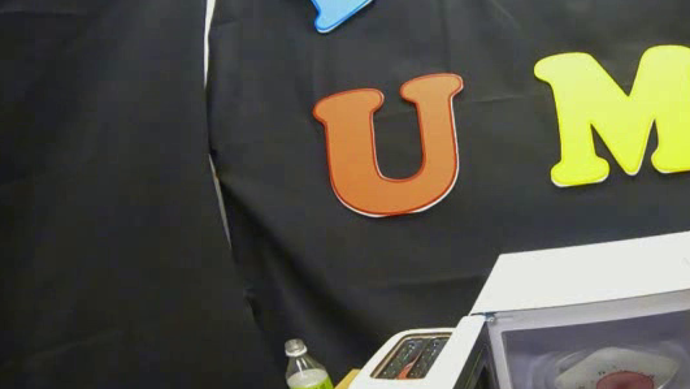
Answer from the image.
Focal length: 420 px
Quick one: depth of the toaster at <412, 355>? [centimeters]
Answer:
Approximately 48.7 centimeters.
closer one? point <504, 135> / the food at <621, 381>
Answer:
Should be the food at <621, 381>.
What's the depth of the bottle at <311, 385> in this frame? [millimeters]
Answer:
It's roughly 491 millimeters from the lens.
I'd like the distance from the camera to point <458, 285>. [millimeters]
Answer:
Estimated at 730 millimeters.
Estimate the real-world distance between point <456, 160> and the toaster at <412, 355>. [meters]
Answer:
roughly 0.411 meters
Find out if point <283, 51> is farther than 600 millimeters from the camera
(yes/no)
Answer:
Yes
